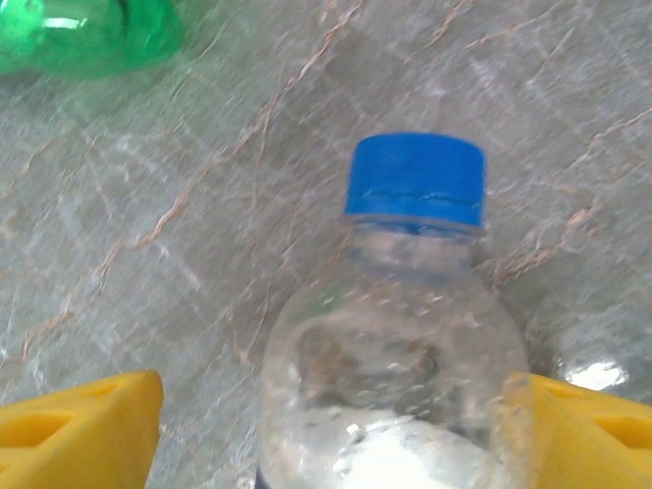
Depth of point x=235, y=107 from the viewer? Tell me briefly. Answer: Point x=235, y=107 sits about 12.9 cm away.
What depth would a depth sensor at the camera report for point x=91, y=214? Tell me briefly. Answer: It's about 14.3 cm away.
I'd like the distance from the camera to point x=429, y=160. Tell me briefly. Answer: Point x=429, y=160 sits about 8.7 cm away.
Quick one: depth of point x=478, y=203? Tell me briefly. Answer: I'd say 8.9 cm.
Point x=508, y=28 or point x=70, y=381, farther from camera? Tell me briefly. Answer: I'd go with point x=70, y=381.
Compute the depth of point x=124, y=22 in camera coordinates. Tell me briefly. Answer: Looks like 10.3 cm.
